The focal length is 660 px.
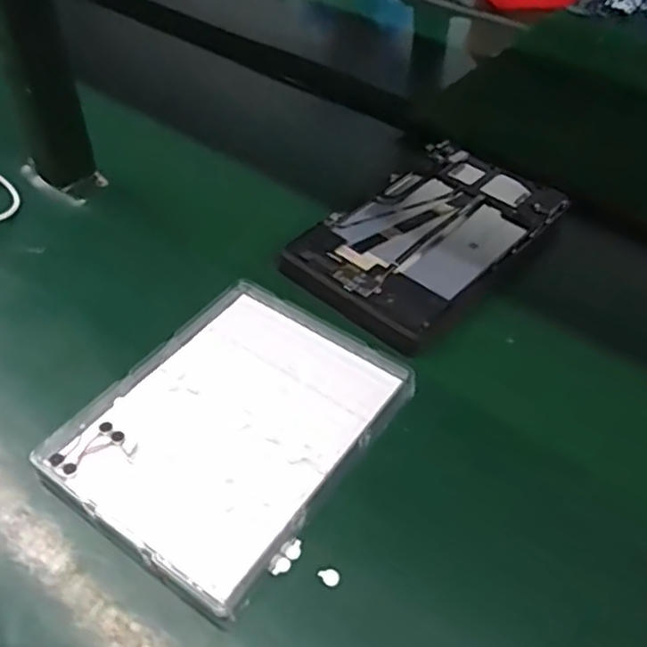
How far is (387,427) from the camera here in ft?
1.52

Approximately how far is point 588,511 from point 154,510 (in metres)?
0.29

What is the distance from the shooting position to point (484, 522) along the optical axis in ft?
1.39

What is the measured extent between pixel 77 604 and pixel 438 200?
44.9 centimetres

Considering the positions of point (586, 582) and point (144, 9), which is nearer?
point (586, 582)

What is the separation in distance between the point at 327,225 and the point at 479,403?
21.1 cm

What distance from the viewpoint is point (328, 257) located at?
56.8 centimetres

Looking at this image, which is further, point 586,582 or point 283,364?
point 283,364

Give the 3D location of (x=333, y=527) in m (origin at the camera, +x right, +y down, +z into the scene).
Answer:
(0.006, 0.126, 0.408)

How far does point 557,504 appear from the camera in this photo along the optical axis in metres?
0.45

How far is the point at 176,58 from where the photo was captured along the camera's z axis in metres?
1.07

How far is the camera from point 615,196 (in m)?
0.70

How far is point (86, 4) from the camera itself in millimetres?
1016

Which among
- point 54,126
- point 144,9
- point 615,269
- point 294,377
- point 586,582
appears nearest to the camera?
point 586,582

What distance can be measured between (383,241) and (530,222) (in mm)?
140

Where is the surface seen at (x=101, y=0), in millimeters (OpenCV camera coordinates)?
(-342, -497, 1011)

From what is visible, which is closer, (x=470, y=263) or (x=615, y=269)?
(x=470, y=263)

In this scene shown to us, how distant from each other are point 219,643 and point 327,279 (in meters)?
0.29

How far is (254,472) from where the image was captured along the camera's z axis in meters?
0.43

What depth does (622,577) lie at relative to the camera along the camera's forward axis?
0.40 m

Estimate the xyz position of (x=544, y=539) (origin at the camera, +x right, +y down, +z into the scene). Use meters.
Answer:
(0.141, 0.138, 0.419)

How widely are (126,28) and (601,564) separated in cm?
101.3

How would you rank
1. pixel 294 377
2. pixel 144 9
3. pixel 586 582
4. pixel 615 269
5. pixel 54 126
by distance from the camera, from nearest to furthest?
pixel 586 582 < pixel 294 377 < pixel 54 126 < pixel 615 269 < pixel 144 9
